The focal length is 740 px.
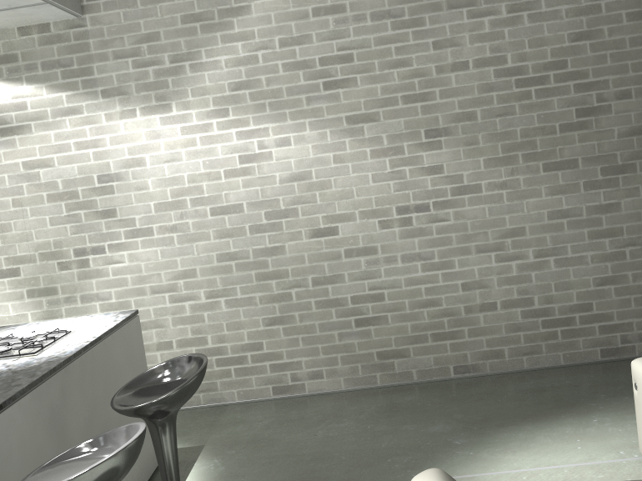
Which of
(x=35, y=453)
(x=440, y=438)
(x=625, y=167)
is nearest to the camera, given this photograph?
(x=35, y=453)

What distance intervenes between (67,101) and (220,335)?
2.07m

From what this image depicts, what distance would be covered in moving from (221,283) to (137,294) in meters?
0.64

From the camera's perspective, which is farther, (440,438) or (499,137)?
(499,137)

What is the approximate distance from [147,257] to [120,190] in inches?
21.1

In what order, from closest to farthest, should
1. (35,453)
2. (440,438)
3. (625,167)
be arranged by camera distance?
1. (35,453)
2. (440,438)
3. (625,167)

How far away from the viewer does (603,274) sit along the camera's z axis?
5.35 metres

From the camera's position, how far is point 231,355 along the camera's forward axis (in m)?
5.58

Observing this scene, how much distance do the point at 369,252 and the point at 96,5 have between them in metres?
2.68

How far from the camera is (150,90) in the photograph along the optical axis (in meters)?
5.38

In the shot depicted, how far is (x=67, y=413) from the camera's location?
3.39m

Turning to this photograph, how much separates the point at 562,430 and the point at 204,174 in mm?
2977

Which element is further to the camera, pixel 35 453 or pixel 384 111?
pixel 384 111

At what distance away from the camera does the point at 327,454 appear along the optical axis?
441 centimetres

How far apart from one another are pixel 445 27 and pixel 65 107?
2826 mm

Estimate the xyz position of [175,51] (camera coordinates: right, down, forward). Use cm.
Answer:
(-105, -137, 534)

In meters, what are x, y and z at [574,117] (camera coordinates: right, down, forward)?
(1.80, -0.87, 5.23)

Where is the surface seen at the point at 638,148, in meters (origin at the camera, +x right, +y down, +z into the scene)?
(2.25, -0.65, 5.23)

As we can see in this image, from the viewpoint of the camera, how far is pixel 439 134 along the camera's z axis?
17.4ft

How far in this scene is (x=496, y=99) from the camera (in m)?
5.25

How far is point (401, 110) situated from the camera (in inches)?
208

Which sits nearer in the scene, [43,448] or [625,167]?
[43,448]

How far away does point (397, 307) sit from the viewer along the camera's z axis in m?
5.46
